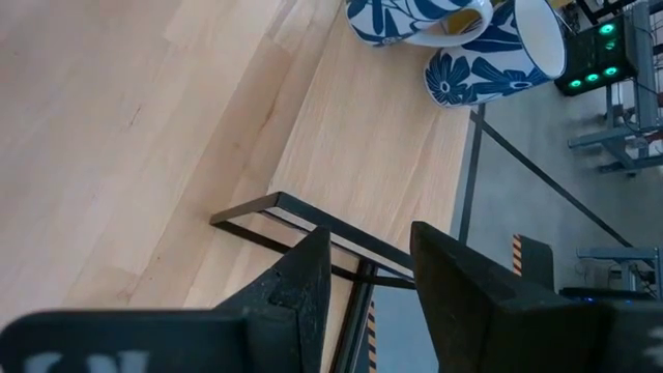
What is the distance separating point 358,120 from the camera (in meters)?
0.31

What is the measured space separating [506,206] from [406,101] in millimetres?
2125

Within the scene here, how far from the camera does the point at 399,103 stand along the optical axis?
340 millimetres

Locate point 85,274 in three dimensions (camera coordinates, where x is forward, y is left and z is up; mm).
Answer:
(300, 220, -81)

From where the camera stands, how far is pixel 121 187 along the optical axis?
32.5 centimetres

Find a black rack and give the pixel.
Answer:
[310,224]

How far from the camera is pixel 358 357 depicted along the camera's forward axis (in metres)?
0.44

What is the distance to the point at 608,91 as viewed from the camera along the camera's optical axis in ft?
9.20

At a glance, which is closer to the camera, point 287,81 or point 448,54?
point 448,54

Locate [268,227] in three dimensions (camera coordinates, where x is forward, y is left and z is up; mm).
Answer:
(399, 72, -51)

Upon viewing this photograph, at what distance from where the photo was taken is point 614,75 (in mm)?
2601

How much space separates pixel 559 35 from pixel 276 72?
0.31 m

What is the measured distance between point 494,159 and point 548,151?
0.76m

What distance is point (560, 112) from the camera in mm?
2817

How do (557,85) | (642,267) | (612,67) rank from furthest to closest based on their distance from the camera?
(557,85), (612,67), (642,267)

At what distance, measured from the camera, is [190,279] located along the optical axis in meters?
0.34

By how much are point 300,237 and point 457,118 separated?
0.767 feet

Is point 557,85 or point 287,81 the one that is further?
point 557,85
